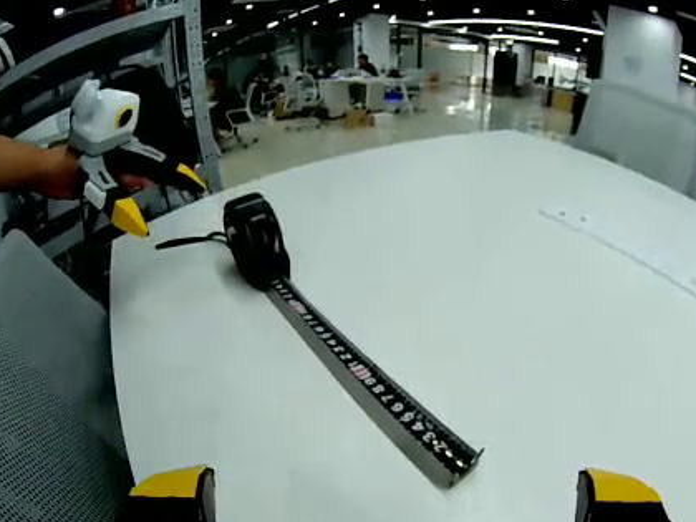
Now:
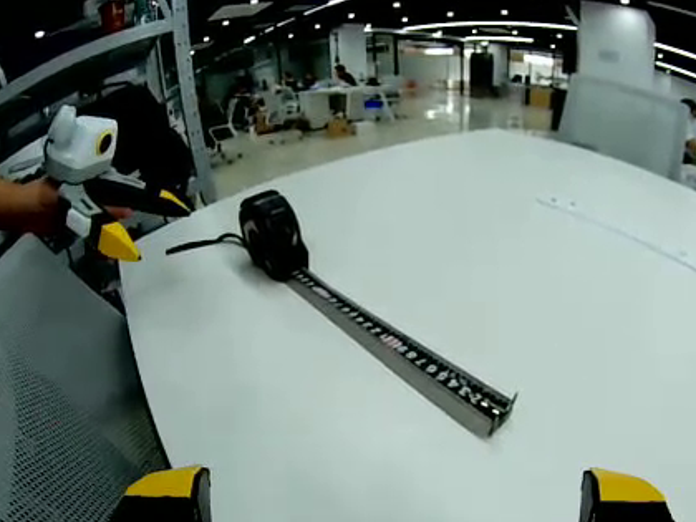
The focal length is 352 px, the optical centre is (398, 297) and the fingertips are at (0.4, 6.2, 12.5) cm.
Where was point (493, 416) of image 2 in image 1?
[454, 470]
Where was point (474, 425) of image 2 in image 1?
[435, 475]
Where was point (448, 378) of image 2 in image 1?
[413, 420]
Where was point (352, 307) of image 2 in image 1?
[326, 326]
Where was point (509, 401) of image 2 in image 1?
[475, 454]
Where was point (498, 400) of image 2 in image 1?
[463, 451]
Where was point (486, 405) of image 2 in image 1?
[450, 455]
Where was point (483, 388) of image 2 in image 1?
[449, 436]
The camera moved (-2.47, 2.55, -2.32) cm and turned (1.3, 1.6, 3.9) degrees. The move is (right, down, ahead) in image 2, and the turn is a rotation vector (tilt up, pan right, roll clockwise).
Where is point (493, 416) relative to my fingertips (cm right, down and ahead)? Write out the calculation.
In image 1: (454, 470)
Lens distortion: too large to triangulate
Depth ≈ 20.2 cm
Right of the camera ≈ 5.8 cm
Down from the camera ≈ 7.3 cm
Offset = (right, down, depth) − fingertips = (5.8, 7.3, 20.2) − (0.4, 6.2, 12.5) = (5.4, 1.1, 7.7) cm
Between the fingers? no
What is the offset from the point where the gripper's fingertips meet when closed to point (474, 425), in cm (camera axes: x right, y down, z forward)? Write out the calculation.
In image 1: (435, 475)
Lens distortion: too large to triangulate
Depth ≈ 20.6 cm
Right of the camera ≈ 4.8 cm
Down from the camera ≈ 7.9 cm
Offset = (right, down, depth) − fingertips = (4.8, 7.9, 20.6) − (0.4, 6.2, 12.5) = (4.4, 1.7, 8.1) cm
Between the fingers? no
